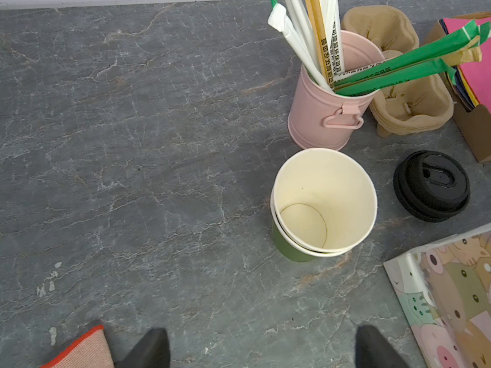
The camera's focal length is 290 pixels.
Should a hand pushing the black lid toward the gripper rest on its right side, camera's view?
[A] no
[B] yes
[B] yes
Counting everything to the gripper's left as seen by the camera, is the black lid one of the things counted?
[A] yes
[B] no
[B] no
